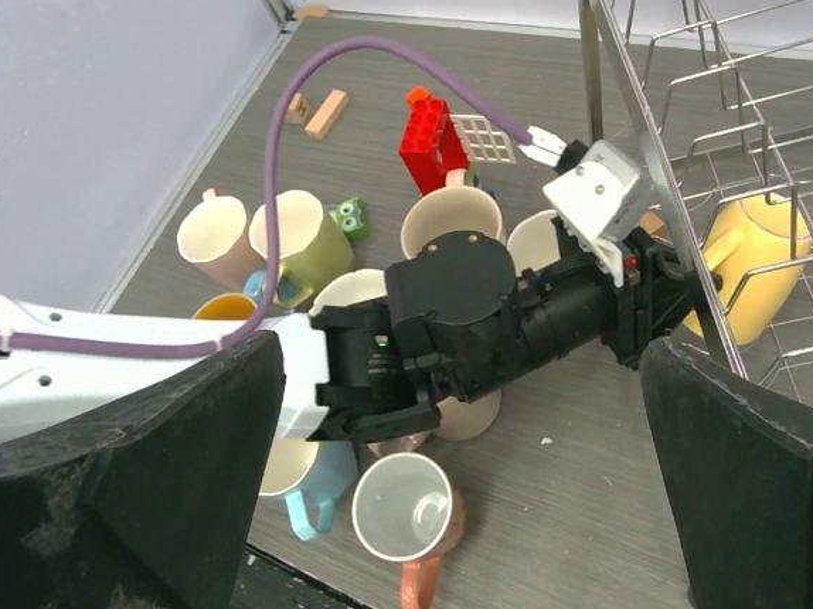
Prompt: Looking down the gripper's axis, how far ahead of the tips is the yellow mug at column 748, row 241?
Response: Roughly 8.3 inches.

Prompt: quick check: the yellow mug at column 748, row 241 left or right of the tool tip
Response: Right.

